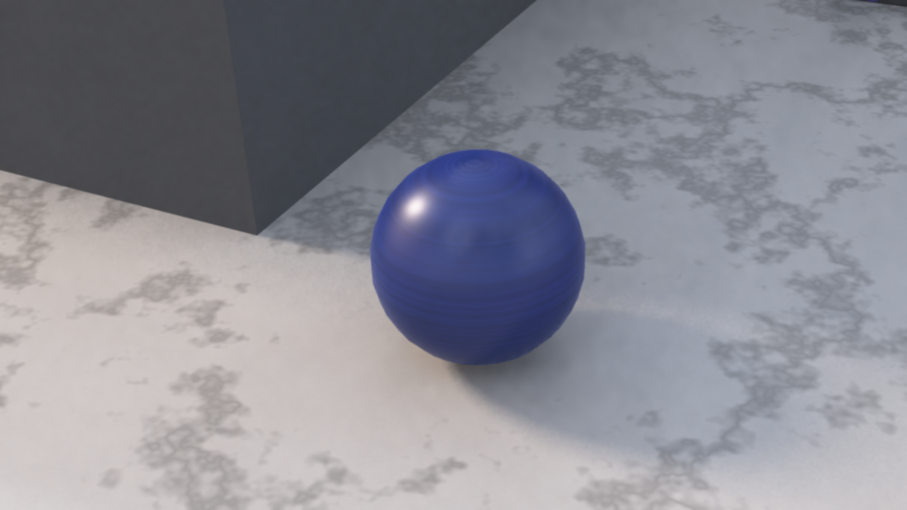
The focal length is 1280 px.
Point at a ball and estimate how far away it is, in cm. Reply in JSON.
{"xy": [477, 257], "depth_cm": 23.3}
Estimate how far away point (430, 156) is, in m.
0.337
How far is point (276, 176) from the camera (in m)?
0.308
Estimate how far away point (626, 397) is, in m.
0.249
